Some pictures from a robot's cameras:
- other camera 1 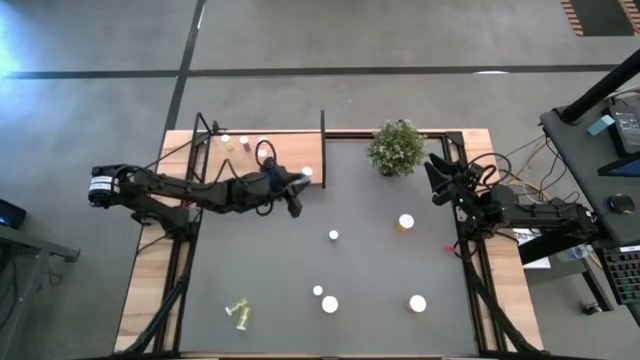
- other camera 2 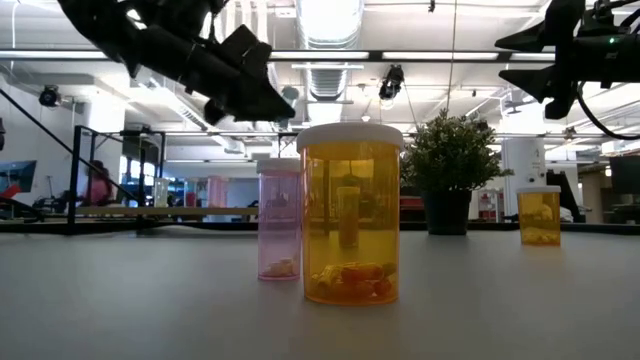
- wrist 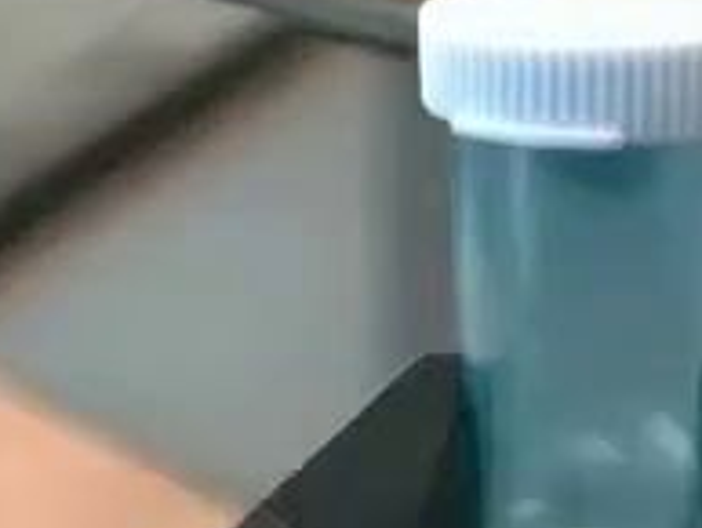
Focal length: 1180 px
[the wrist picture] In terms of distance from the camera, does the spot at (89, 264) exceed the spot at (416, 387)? Yes.
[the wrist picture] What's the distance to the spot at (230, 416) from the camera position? 13.5in.
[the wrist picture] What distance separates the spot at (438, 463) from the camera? 3.3in.
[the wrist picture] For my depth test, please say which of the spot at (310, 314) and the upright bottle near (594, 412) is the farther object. The spot at (310, 314).
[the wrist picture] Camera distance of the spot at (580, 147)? 3.1in.
